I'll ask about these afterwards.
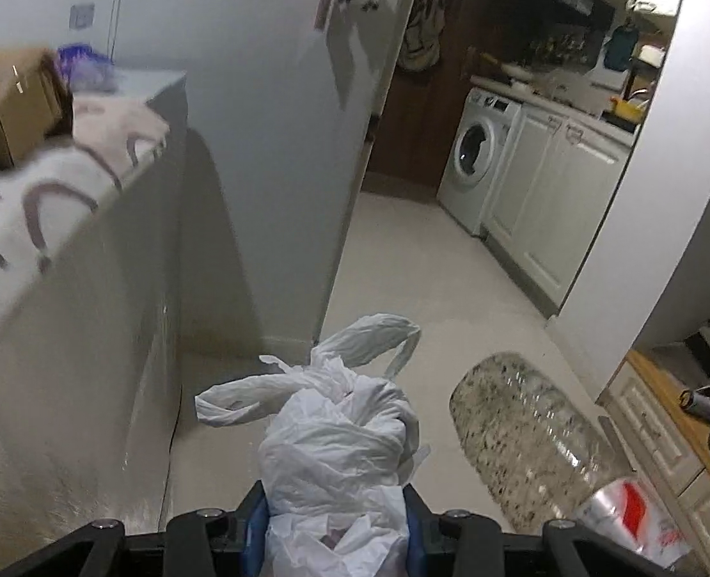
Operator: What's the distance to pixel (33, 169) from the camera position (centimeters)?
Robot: 25.2cm
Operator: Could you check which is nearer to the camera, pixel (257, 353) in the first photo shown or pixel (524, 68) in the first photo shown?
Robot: Pixel (257, 353) in the first photo shown
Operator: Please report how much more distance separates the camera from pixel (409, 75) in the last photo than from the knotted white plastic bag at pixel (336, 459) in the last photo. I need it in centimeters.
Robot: 285.4cm
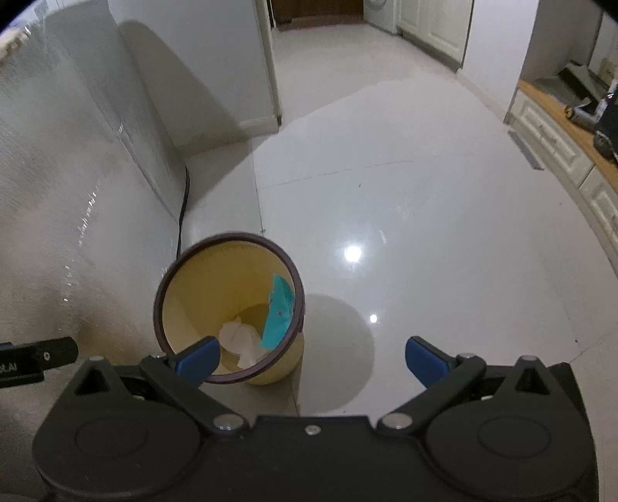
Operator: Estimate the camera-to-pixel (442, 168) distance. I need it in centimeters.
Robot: 89.2cm
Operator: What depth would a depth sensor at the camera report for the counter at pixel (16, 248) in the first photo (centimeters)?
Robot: 18.9cm
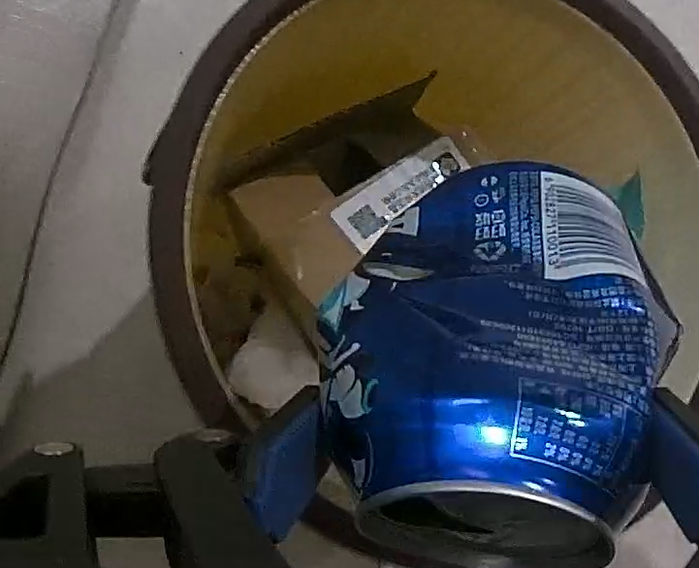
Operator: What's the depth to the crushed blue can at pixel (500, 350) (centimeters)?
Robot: 12.8cm
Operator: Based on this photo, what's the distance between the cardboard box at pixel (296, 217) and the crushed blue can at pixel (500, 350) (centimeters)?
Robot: 21.6cm
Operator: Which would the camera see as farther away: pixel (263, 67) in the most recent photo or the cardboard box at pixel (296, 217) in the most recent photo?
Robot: The cardboard box at pixel (296, 217) in the most recent photo
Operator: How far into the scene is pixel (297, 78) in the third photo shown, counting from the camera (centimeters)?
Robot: 30.3cm
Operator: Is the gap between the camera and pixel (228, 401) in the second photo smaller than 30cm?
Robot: No
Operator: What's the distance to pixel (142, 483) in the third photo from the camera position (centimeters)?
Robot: 10.2cm
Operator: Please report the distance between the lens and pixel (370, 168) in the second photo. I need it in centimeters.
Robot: 90.3cm
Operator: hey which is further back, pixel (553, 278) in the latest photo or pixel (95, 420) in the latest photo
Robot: Pixel (95, 420) in the latest photo
